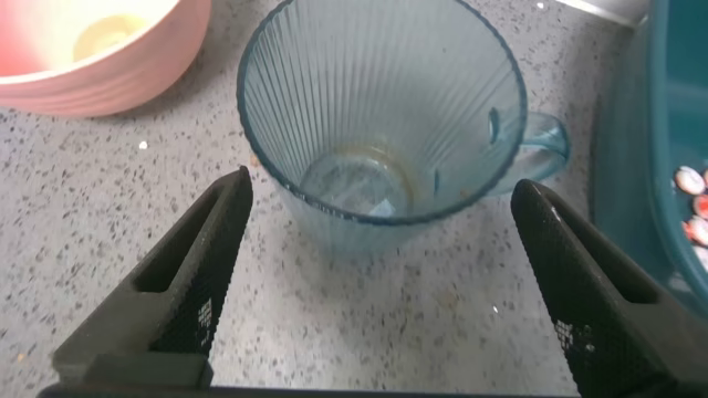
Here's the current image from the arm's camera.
So how far away from us is the teal bowl @ 675,88 in this picture? In centimetres, please. Approximately 23.1 centimetres.
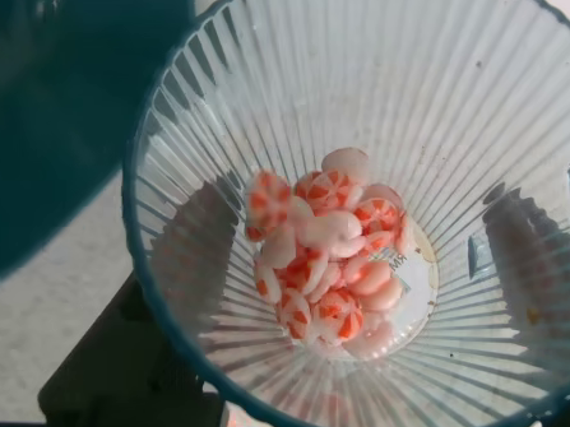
So how far away from us is the spot at 24,404 in this picture? In centimetres, please. Approximately 32.8 centimetres.
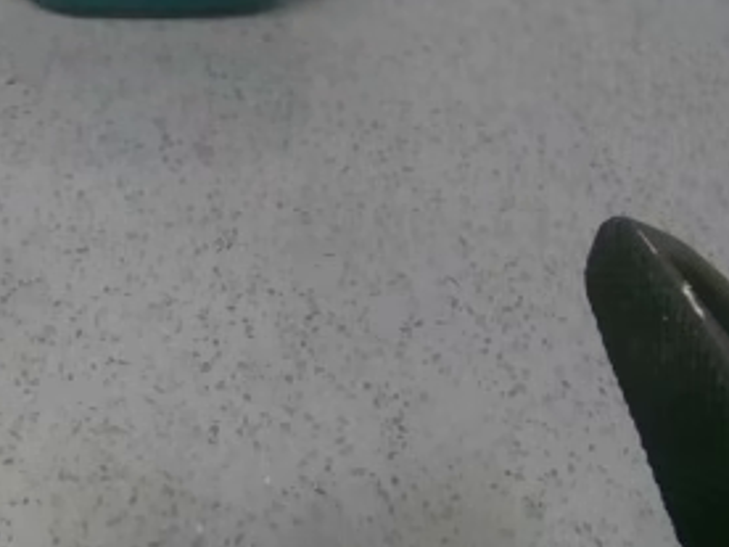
So how far away from us is the spot at 114,397 in this picture? In centimetres, please. Approximately 29.8 centimetres.
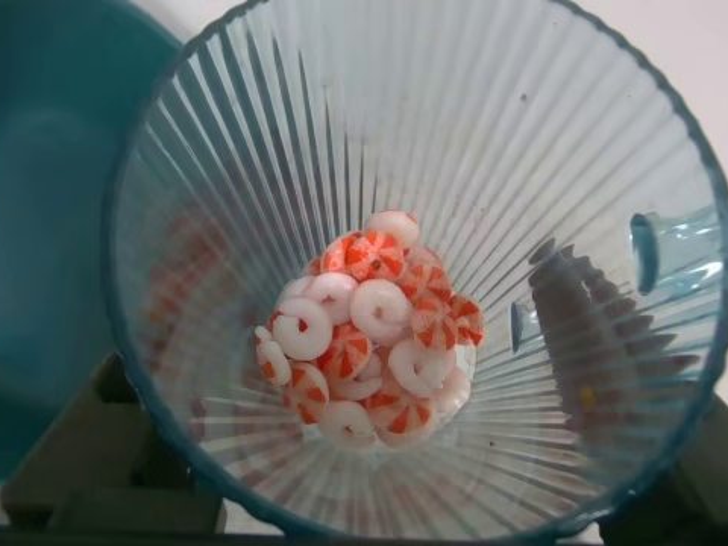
So how far away from us is the spot at 116,451 in this picture? In centimetres, please. Approximately 6.9 centimetres.
